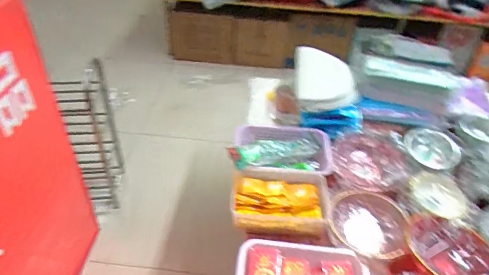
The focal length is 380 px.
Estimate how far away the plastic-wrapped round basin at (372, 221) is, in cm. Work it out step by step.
Endpoints: (327, 221), (408, 221)
Actual span ≈ 22.6 cm
Span in pixels = 408 − 327 = 81 px
Distance = focal length × actual span / span in pixels = 380 × 22.6 / 81 = 106.0 cm
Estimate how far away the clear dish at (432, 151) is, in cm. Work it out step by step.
Endpoints: (403, 139), (461, 158)
Actual span ≈ 21.2 cm
Span in pixels = √((461 − 403)² + (158 − 139)²) = 61 px
Distance = focal length × actual span / span in pixels = 380 × 21.2 / 61 = 132.1 cm
